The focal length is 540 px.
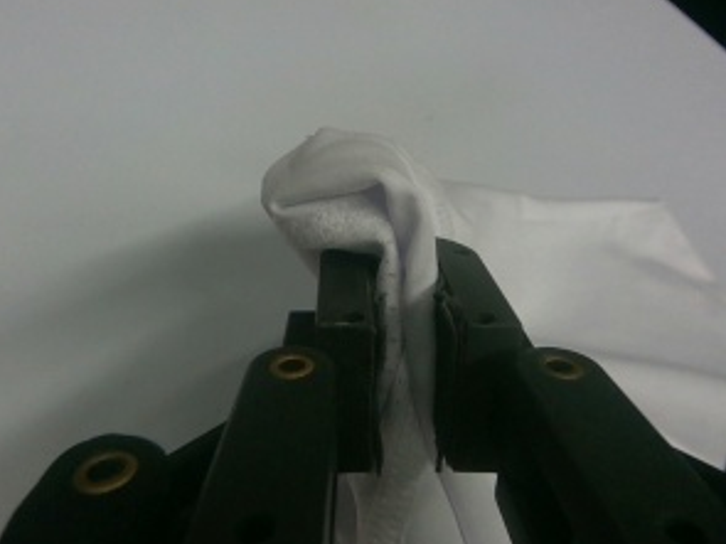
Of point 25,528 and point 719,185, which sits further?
point 719,185

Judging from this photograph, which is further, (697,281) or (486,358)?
(697,281)

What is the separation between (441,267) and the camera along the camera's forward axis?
97 mm

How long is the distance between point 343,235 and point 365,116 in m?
0.125

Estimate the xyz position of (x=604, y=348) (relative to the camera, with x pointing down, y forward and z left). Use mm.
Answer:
(27, 191, -85)

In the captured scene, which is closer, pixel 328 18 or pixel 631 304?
pixel 631 304

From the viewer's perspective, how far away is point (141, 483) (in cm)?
5.4

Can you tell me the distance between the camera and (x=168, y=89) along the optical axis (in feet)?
0.590

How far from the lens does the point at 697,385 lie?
197 mm

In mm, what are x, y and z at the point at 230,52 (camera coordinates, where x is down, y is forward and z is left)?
(-84, 201, 51)

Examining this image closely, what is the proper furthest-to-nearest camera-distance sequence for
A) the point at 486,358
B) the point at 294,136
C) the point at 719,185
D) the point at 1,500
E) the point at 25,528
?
1. the point at 719,185
2. the point at 294,136
3. the point at 1,500
4. the point at 486,358
5. the point at 25,528

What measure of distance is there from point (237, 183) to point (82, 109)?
0.053 m

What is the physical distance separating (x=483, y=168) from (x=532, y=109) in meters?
0.061

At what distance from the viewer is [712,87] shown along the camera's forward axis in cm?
34.7

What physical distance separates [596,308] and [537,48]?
16.3 cm

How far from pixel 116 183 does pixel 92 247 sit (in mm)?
23

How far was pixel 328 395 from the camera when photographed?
66 mm

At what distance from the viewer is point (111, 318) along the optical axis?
0.134m

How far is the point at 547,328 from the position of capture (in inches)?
7.33

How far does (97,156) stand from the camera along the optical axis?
0.513 feet

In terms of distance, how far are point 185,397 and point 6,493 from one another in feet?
0.134

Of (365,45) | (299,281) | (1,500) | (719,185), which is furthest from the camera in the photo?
(719,185)

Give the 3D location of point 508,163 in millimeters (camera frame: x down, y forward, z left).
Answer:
(-46, 227, -61)
